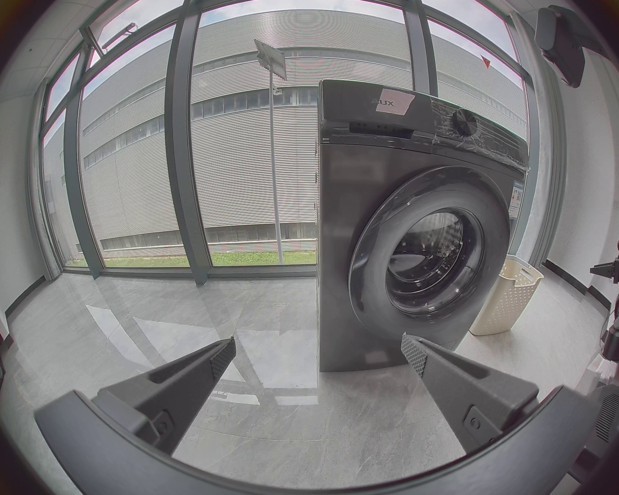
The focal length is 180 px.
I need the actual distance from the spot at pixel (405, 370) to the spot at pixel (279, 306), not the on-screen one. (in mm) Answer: 678 millimeters.
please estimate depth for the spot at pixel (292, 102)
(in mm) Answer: 827 millimeters.
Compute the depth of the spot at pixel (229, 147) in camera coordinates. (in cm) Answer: 92 centimeters.
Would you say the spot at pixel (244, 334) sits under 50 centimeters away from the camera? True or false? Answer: False.
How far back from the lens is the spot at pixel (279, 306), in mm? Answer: 923 millimeters.
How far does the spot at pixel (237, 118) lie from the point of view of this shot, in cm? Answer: 85 centimeters.
